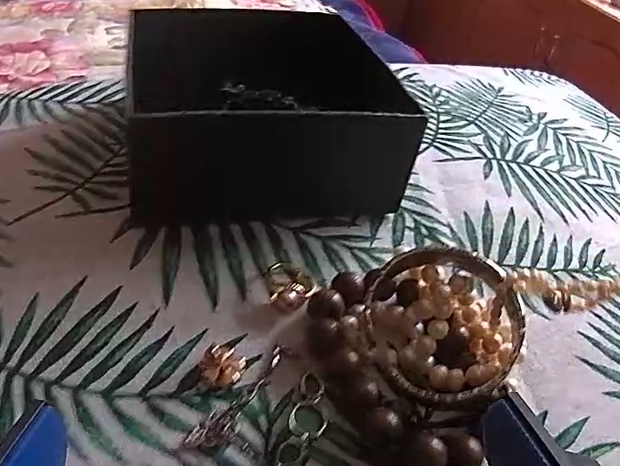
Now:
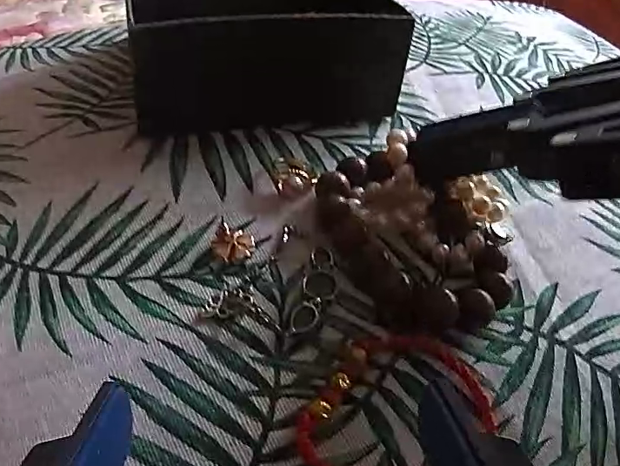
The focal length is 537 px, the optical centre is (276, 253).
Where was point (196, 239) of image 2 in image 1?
[185, 354]
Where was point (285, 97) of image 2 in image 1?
[286, 193]
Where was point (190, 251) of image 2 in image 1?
[177, 367]
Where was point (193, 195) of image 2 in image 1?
[183, 302]
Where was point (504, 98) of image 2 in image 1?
[511, 191]
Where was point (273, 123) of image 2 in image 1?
[271, 217]
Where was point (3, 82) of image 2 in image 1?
out of view
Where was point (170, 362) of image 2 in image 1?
out of view
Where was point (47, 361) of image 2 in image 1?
out of view
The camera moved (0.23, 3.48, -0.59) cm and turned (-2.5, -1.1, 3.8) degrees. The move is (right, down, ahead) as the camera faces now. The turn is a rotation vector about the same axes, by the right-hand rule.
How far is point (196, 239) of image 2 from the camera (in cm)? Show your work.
Same point in image 1: (185, 354)
Lens distortion: small
With the camera's turn undone = (185, 354) rotated by (2.5, 1.1, -3.8) degrees = (202, 335)
Disparity in y = 335 - 239 = 96 px
Pixels from centre = 335 - 253 = 82 px
Depth = (focal length * move down - pixels from centre * move ahead) / disparity = (537 * 3.48 - 82 * (-0.59)) / 96 = (1868.76 - (-48.38)) / 96 = 1917.14 / 96 = 20.0 cm
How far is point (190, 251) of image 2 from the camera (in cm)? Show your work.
Same point in image 1: (177, 367)
Lens distortion: small
With the camera's turn undone = (177, 367) rotated by (2.5, 1.1, -3.8) degrees = (195, 348)
Disparity in y = 348 - 251 = 97 px
Pixels from centre = 348 - 253 = 95 px
Depth = (focal length * move down - pixels from centre * move ahead) / disparity = (537 * 3.48 - 95 * (-0.59)) / 97 = (1868.76 - (-56.05)) / 97 = 1924.81 / 97 = 19.8 cm
